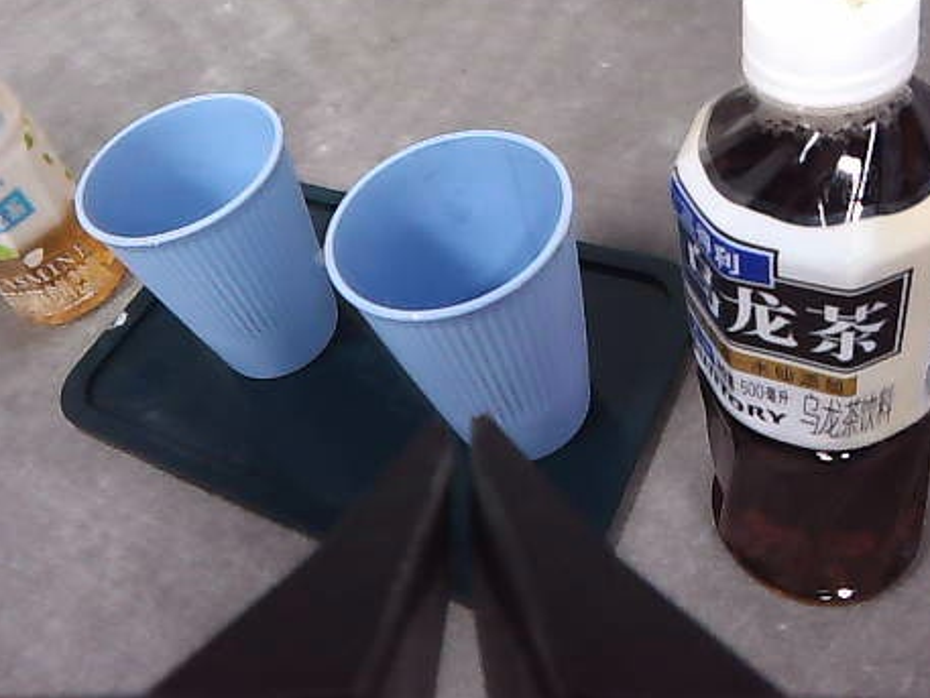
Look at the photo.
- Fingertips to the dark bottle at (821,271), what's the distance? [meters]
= 0.099
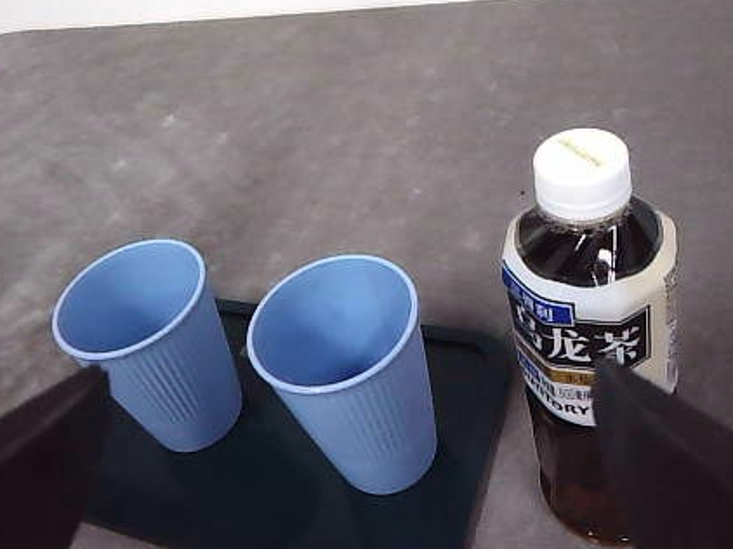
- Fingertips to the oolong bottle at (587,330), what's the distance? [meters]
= 0.165
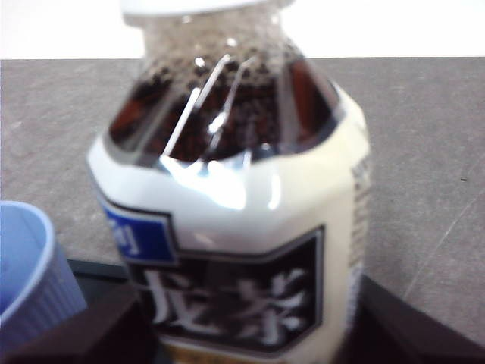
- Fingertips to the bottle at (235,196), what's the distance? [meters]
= 0.069
